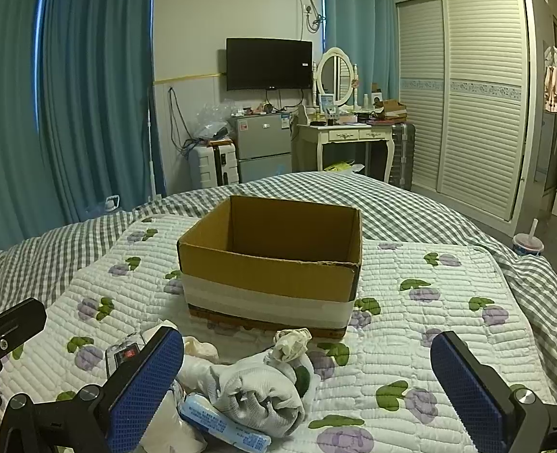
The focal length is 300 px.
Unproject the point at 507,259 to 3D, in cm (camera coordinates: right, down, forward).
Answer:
(41.9, 5.5, 42.7)

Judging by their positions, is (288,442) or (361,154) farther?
(361,154)

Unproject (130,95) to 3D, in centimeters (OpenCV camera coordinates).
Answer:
(-113.2, -98.6, 189.3)

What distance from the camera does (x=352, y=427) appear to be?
0.21 m

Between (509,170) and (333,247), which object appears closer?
(333,247)

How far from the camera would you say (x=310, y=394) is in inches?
10.00

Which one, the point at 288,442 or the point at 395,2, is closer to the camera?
the point at 288,442

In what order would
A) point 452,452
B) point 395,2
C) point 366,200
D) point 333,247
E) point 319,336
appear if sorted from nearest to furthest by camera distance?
point 452,452
point 319,336
point 333,247
point 366,200
point 395,2

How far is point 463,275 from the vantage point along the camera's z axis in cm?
42.4

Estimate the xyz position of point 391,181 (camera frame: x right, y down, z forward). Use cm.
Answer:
(102.4, -41.7, 255.8)

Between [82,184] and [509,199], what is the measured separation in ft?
10.73

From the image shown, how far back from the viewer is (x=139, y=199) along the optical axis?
218.9cm

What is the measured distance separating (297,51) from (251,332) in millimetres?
2379

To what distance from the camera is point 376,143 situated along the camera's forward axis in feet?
8.21

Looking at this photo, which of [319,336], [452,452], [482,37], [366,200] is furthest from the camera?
[482,37]

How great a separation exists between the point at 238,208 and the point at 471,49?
7.940 feet

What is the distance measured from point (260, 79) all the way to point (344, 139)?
816 mm

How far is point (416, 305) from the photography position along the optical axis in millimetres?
375

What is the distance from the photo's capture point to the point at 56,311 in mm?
378

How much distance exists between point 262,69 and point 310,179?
5.519 feet

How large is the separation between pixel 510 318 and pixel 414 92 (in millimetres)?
2732

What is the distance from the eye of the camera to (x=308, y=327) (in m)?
0.34

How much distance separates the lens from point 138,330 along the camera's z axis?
0.37 m
